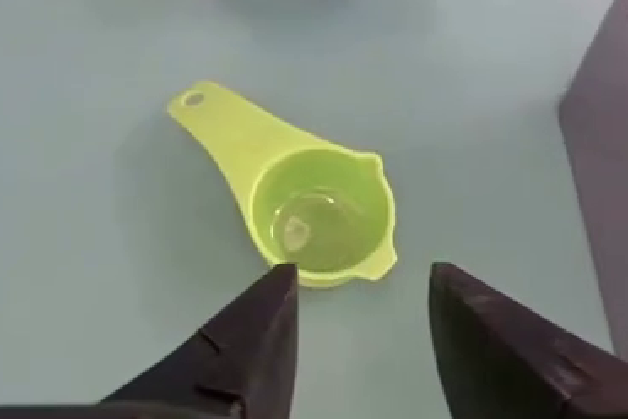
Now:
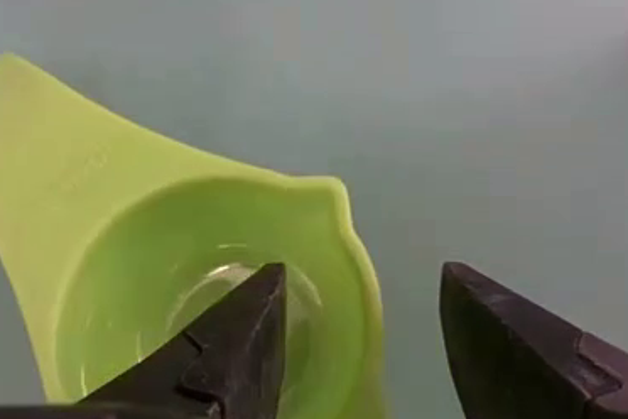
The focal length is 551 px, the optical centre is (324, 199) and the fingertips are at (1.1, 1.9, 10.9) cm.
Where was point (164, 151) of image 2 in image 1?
[294, 134]
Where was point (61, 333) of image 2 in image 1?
[253, 209]
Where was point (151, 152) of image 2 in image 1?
[288, 134]
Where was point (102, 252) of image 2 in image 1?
[268, 177]
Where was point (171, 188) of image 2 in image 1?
[299, 152]
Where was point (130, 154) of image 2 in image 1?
[278, 134]
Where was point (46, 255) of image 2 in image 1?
[243, 175]
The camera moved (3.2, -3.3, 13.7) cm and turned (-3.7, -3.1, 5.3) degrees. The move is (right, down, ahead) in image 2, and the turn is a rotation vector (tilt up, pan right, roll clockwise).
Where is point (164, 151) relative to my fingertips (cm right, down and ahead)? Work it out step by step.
Same point in image 1: (294, 134)
Lens distortion: small
Without the rotation = (294, 134) rotated by (3.7, 3.1, -5.3) degrees = (316, 99)
Parallax in x = 316 - 164 = 152 px
Pixels from centre = 316 - 324 = -8 px
Depth = (focal length × move right - pixels from centre × move ahead) / parallax = (551 × 3.2 - (-8) × 13.7) / 152 = (1763.2 - (-109.6)) / 152 = 1872.8 / 152 = 12.3 cm
Right of the camera = (x - centre x) × depth / focal length = (164 - 324) × 12.3 / 551 = -3.6 cm
Down from the camera = (y - centre y) × depth / focal length = (151 - 199) × 12.3 / 551 = -1.1 cm
From the fingertips = (right, down, depth) - fingertips = (-3.6, -1.1, 12.3) - (1.1, 1.9, 10.9) = (-4.7, -3.0, 1.4) cm
Between the fingers? no
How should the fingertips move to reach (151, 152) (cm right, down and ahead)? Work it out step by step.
Same point in image 1: (288, 134)
Lens distortion: small
Without the rotation = (288, 134) rotated by (3.7, 3.1, -5.3) degrees = (310, 100)
Parallax in x = 310 - 151 = 159 px
Pixels from centre = 310 - 324 = -14 px
Depth = (focal length × move right - pixels from centre × move ahead) / parallax = (551 × 3.2 - (-14) × 13.7) / 159 = (1763.2 - (-191.8)) / 159 = 1955 / 159 = 12.3 cm
Right of the camera = (x - centre x) × depth / focal length = (151 - 324) × 12.3 / 551 = -3.9 cm
Down from the camera = (y - centre y) × depth / focal length = (152 - 199) × 12.3 / 551 = -1.0 cm
From the fingertips = (right, down, depth) - fingertips = (-3.9, -1.0, 12.3) - (1.1, 1.9, 10.9) = (-5.0, -2.9, 1.4) cm
Between the fingers? no
